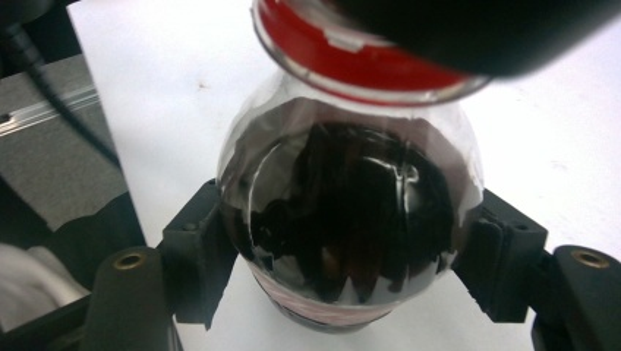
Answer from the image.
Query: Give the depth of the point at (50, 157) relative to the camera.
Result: 102.9 centimeters
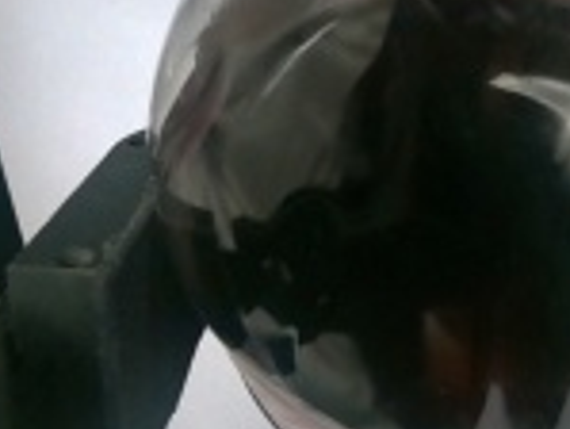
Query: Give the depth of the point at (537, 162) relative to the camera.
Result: 6.3 centimeters
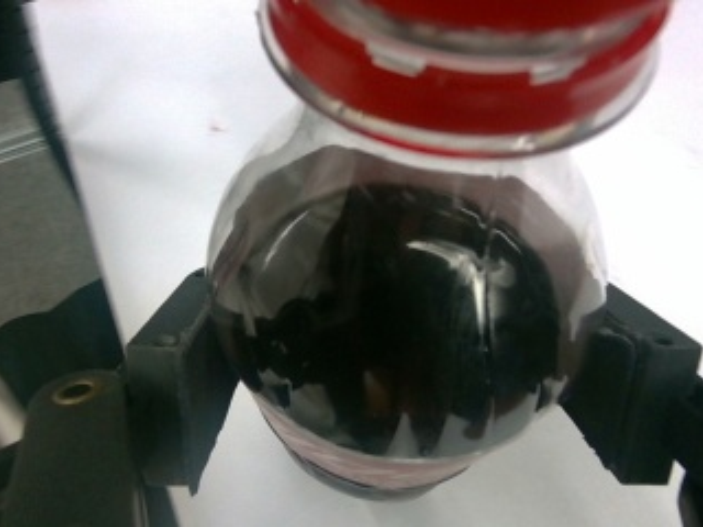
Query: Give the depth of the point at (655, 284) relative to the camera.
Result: 22.5 centimeters
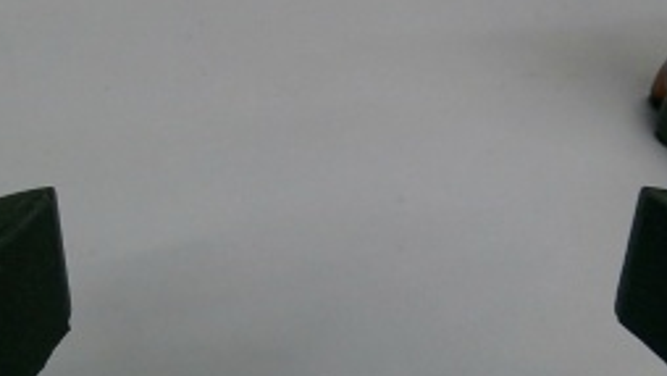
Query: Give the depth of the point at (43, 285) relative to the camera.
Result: 8.0 centimeters
